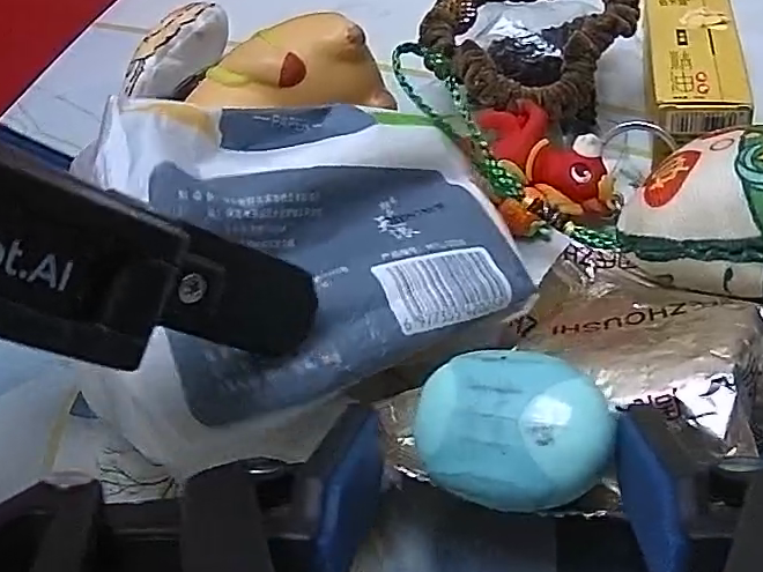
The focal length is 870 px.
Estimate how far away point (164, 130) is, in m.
0.176
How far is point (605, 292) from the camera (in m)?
0.214
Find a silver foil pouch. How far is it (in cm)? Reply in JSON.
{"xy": [671, 362], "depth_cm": 17.5}
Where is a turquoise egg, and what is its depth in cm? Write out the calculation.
Position in the image: (515, 431)
Edge pixels: (494, 508), (532, 352)
Size in the image = √((532 − 494)² + (508 − 352)²) = 161 px
Actual size ≈ 2.7 cm
Depth = focal length × actual size ÷ size in the image = 870 × 2.7 ÷ 161 = 14.6 cm
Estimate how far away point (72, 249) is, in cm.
9.6
